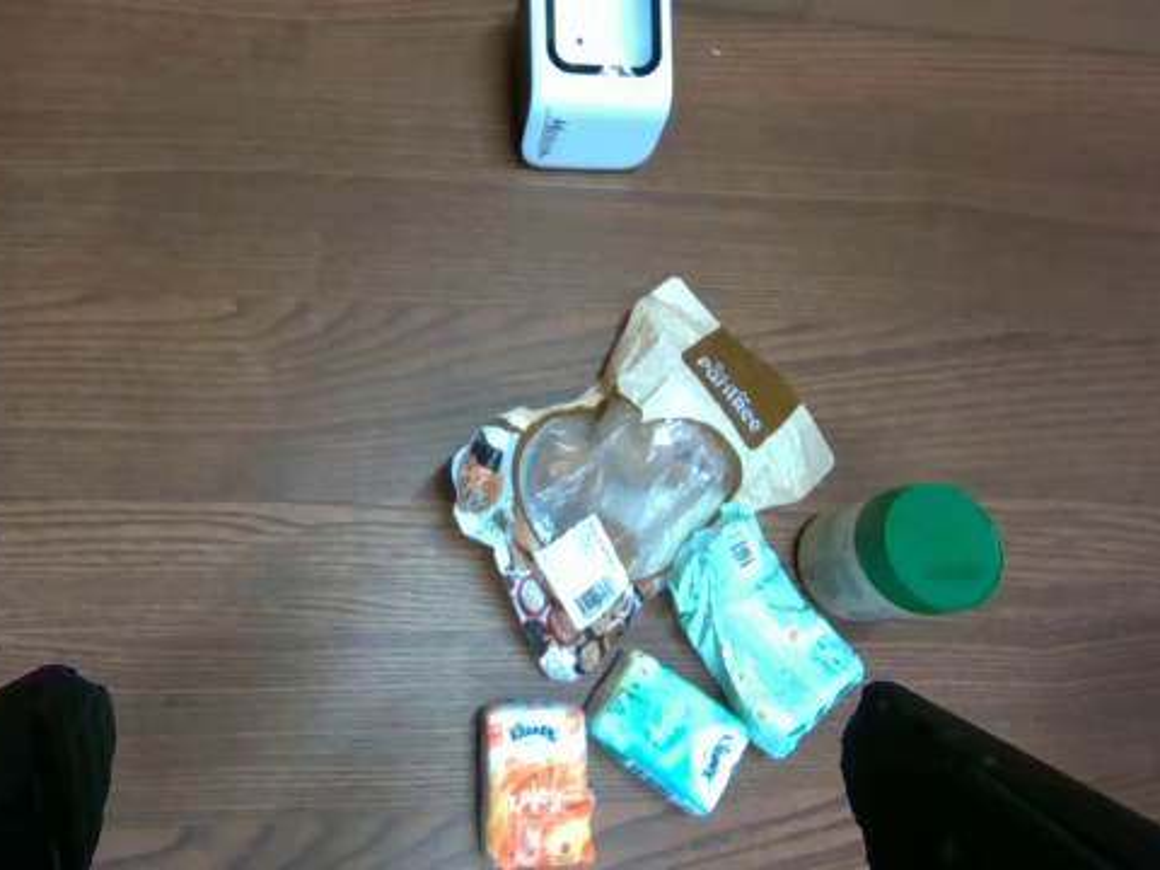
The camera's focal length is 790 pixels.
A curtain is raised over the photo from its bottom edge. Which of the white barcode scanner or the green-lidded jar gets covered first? the green-lidded jar
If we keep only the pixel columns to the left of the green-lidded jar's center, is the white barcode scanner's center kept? yes
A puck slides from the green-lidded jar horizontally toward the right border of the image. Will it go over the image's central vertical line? no
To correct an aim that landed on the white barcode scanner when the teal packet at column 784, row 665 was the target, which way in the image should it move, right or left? right
